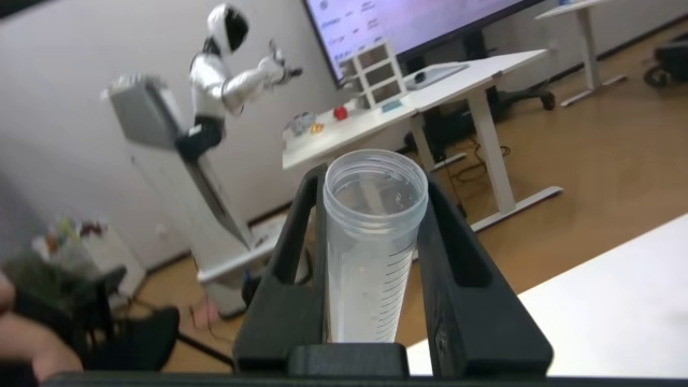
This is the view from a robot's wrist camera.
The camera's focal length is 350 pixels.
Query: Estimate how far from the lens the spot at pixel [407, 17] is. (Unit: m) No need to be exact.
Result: 2.6
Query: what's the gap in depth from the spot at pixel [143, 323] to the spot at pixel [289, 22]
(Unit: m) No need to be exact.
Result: 1.5
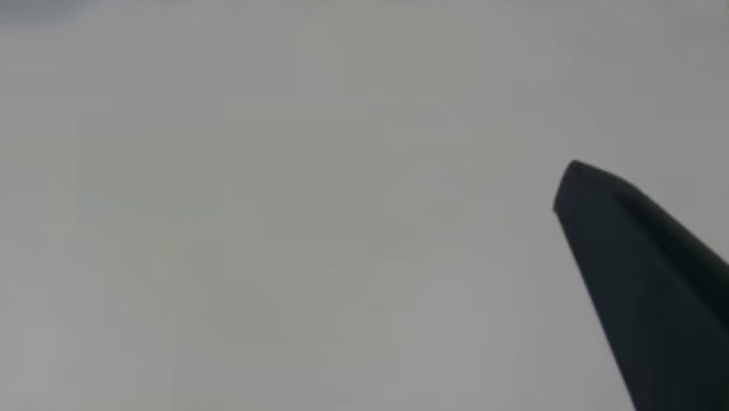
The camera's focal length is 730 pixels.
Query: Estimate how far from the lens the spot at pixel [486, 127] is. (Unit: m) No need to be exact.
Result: 0.4
